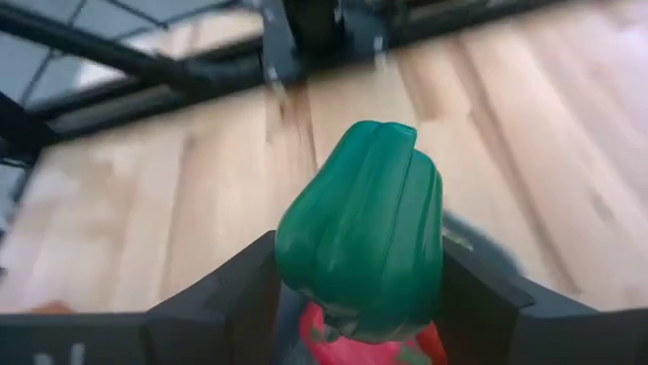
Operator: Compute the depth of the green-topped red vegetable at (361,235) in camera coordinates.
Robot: approximately 73 mm
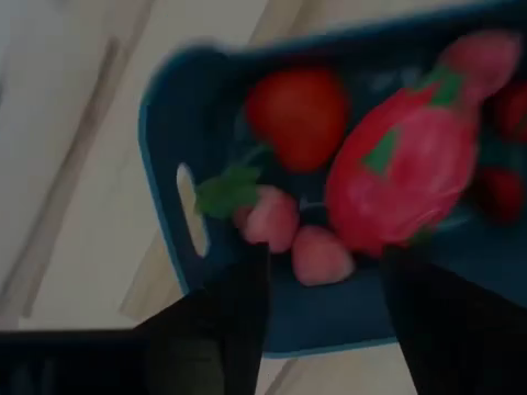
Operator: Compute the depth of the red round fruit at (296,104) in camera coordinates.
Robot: approximately 125 mm
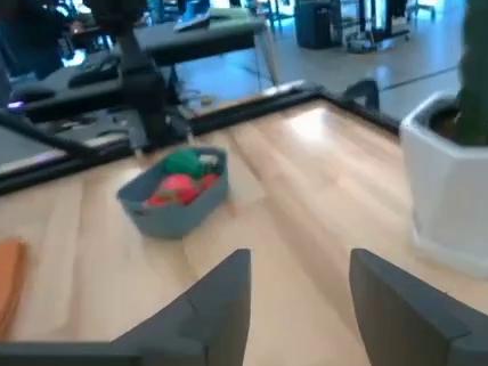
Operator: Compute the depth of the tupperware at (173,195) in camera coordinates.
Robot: approximately 491 mm
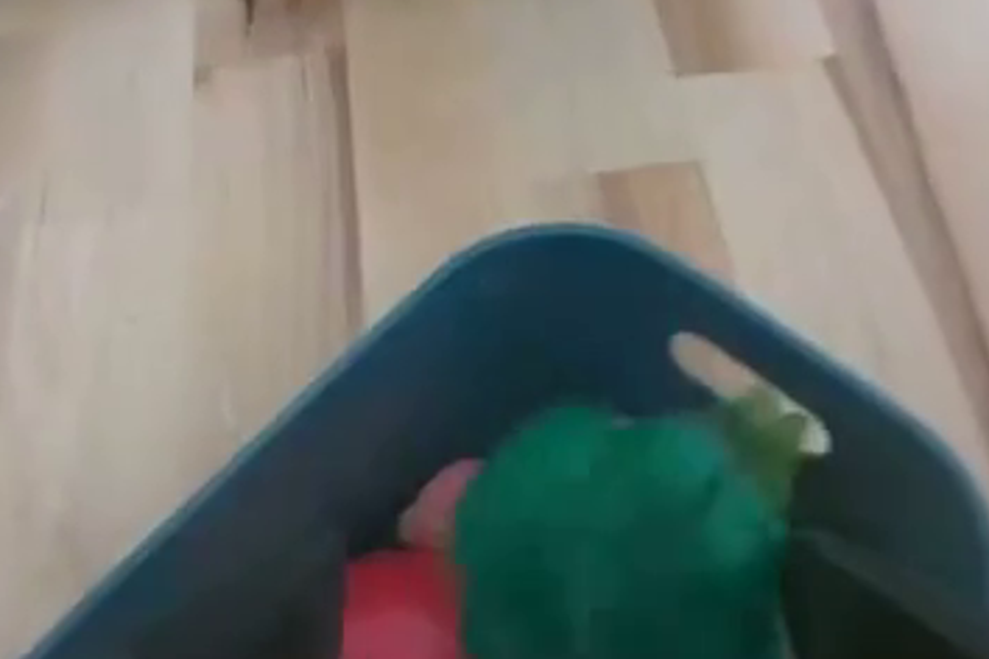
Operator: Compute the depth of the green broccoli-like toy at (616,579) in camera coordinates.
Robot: approximately 114 mm
